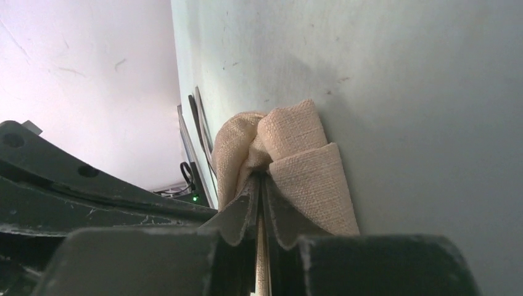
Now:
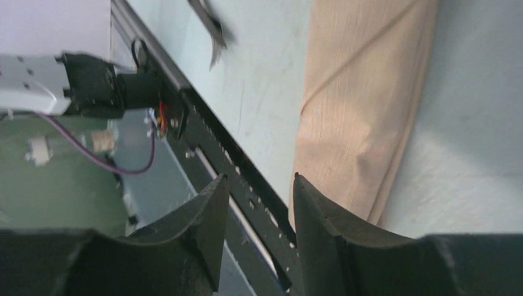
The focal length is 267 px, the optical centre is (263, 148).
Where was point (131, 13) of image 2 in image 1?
[186, 129]
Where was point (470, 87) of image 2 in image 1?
out of view
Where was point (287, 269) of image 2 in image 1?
out of view
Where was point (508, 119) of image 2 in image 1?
out of view
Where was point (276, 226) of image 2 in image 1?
out of view
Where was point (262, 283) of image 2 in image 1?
out of view
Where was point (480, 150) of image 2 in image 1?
out of view
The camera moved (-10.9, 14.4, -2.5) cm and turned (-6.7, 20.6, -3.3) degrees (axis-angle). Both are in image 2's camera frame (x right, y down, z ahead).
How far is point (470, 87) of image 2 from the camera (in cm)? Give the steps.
In image 1: out of view, so can't triangulate
Depth ≈ 14.8 cm
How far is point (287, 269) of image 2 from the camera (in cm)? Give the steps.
In image 1: out of view, so can't triangulate
Depth ≈ 29.6 cm
